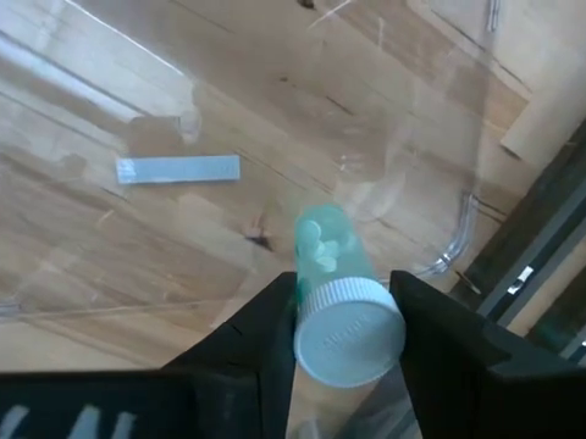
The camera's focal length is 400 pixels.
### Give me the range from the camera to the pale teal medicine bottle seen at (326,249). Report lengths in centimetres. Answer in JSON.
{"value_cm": 10.9}

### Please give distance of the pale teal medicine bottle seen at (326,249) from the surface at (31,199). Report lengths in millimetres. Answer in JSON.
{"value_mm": 114}

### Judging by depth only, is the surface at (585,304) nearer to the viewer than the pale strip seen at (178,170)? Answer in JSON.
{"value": false}

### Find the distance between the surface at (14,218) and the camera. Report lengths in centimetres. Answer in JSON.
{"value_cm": 15.1}

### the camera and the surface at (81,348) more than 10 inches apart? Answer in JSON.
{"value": false}

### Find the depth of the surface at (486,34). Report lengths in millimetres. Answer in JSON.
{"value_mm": 144}

